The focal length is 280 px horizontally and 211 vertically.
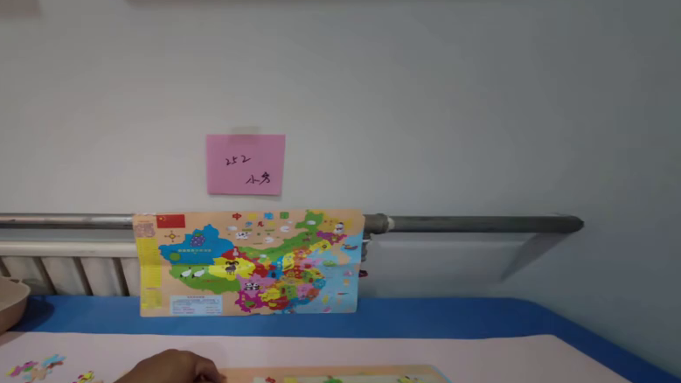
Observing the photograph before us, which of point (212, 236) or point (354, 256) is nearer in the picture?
point (212, 236)

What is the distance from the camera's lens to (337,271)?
53.8cm

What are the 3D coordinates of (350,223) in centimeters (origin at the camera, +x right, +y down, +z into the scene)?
(2.0, 7.6, 54.6)

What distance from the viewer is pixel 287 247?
1.670ft

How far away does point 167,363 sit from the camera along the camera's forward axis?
210 millimetres

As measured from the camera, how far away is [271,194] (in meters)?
0.558

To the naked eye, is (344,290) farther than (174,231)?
Yes

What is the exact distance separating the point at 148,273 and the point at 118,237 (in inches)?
4.65

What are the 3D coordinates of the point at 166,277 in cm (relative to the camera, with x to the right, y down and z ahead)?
(-30.8, 20.5, 42.4)

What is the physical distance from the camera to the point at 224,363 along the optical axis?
12.62 inches

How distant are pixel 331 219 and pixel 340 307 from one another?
233 mm

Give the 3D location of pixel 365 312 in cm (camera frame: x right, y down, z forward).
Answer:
(5.9, 31.5, 55.6)

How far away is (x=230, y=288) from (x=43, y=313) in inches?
15.58

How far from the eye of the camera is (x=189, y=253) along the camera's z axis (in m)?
0.443

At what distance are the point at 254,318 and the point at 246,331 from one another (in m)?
0.036

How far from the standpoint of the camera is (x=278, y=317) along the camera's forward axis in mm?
484

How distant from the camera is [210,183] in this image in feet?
1.657

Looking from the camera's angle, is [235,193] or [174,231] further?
[235,193]

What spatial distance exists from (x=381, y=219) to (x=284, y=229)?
0.586ft

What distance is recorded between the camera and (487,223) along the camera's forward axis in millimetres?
638

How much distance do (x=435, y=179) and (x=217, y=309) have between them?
178.5 centimetres
